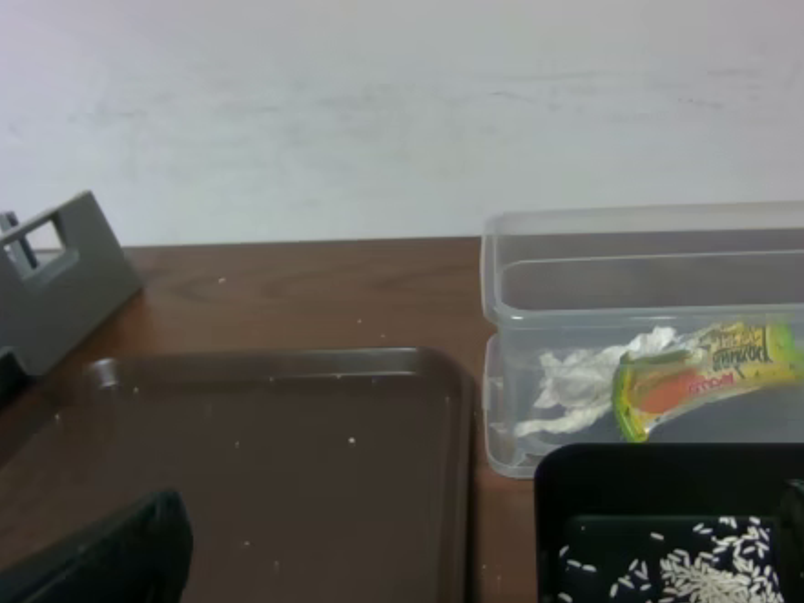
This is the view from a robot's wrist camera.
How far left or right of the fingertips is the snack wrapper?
Estimate: 0.14 meters to the right.
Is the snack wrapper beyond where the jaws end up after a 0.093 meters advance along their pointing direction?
yes
